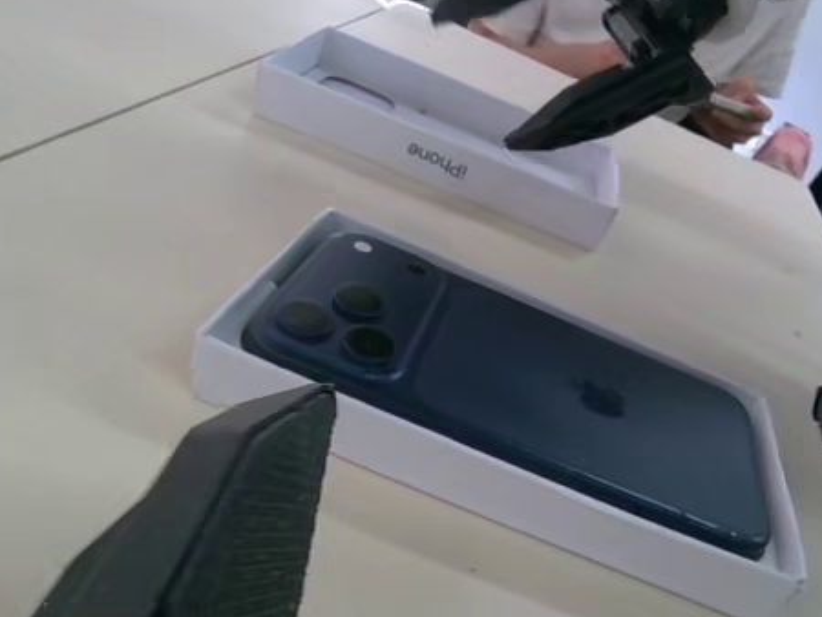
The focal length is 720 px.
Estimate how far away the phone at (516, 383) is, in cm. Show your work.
True size ≈ 16.6 cm
Edge pixels: (283, 282), (764, 491)
Size in pixels = √((764 − 283)² + (491 − 282)²) = 524 px
Distance = focal length × true size ÷ size in pixels = 720 × 16.6 ÷ 524 = 22.8 cm
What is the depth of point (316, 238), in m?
0.254
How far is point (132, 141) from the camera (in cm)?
29.6
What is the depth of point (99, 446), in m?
0.176
